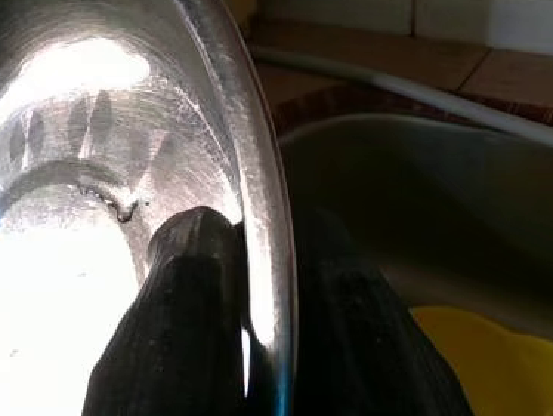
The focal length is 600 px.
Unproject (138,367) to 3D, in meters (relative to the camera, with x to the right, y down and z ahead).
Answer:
(-0.015, 0.017, 0.061)

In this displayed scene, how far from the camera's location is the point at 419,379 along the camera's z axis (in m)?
0.06

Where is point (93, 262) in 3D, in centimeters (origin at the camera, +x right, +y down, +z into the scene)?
(-4.5, 1.3, 14.1)

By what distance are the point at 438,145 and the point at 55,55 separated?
0.29 meters

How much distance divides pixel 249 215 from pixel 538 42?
0.40 m

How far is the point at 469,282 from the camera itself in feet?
1.45

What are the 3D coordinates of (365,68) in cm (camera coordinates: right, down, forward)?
(6.0, -9.5, 41.3)

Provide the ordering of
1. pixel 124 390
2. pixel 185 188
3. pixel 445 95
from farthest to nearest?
1. pixel 445 95
2. pixel 185 188
3. pixel 124 390

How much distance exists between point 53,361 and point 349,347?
0.10m

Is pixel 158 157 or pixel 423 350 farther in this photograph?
pixel 158 157

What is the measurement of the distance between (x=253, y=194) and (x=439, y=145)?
0.34 metres

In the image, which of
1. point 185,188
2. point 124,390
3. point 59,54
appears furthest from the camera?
point 59,54

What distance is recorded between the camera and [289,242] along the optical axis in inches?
2.83

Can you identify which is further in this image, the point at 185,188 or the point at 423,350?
the point at 185,188

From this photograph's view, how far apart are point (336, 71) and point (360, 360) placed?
37.5 cm

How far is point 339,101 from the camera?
16.20 inches

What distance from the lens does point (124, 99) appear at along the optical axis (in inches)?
5.49

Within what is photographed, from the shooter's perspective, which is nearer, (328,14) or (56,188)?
(56,188)

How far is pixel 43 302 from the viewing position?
151 mm

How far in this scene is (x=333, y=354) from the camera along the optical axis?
0.216 ft

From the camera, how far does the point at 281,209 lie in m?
0.07

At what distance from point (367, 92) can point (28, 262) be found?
0.30 metres

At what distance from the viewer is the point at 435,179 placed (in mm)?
408
